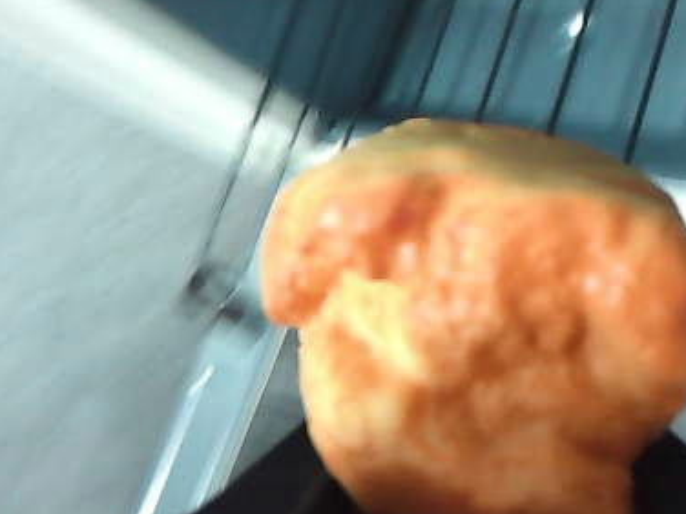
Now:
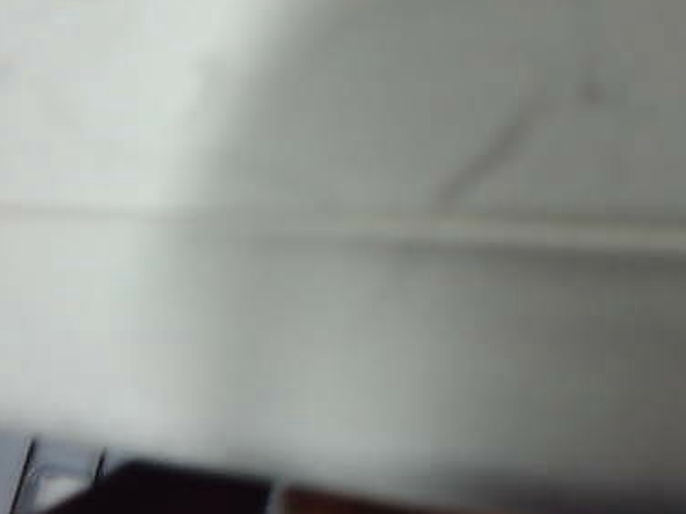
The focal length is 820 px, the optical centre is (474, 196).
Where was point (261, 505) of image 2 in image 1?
on the gripper
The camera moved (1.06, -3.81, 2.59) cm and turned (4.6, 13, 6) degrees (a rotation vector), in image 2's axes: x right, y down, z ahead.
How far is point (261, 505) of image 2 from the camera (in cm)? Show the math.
In image 1: it moves with the camera, so can't triangulate
Estimated depth: about 10.3 cm
